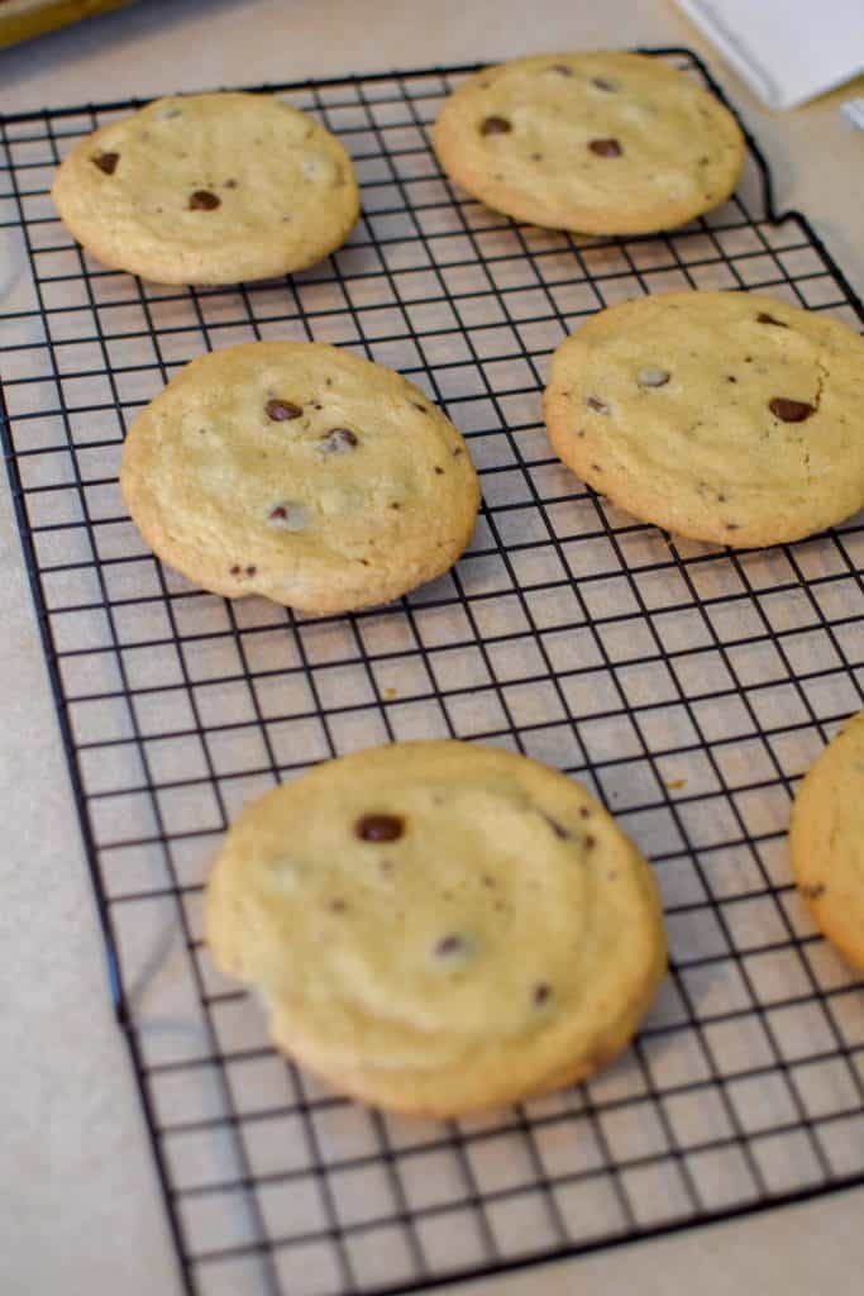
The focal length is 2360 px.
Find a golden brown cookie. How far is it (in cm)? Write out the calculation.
Position in the image: (439, 924)
Endpoints: (210, 881), (664, 967)
Apparent span = sqrt((664 - 210)^2 + (967 - 881)^2) = 462 px
True span: about 9.8 cm
Distance from the camera = focal length * true span / apparent span = 2360 * 9.8 / 462 = 50.1 cm
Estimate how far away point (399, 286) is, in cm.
66.1
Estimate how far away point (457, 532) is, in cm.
57.8
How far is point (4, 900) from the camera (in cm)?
52.6
